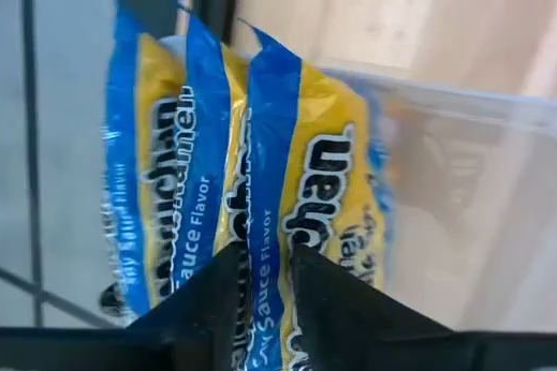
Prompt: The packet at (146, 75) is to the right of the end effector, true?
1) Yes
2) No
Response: 2) No

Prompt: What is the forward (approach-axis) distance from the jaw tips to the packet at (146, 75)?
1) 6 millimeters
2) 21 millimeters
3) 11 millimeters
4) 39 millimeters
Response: 4) 39 millimeters

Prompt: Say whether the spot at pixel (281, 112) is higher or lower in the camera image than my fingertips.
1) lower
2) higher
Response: 2) higher

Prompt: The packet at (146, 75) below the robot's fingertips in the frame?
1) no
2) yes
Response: 1) no

